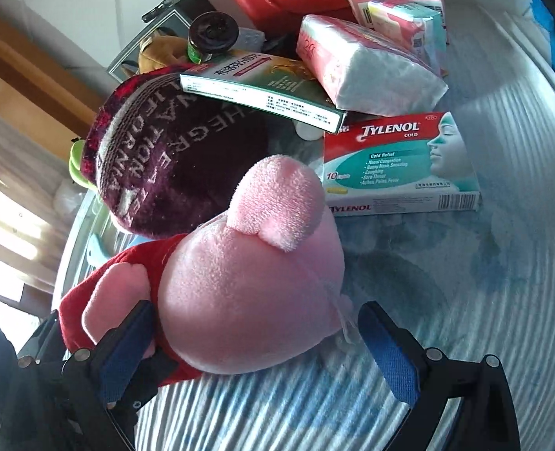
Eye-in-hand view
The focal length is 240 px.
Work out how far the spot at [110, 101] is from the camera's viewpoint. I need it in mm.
~172 mm
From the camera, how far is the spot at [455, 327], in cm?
~9 cm
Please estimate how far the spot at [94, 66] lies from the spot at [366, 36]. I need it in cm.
~78 cm
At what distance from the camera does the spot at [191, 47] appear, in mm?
~208 mm
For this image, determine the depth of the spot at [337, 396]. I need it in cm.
~10 cm
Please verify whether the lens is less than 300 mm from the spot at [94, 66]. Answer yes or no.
No
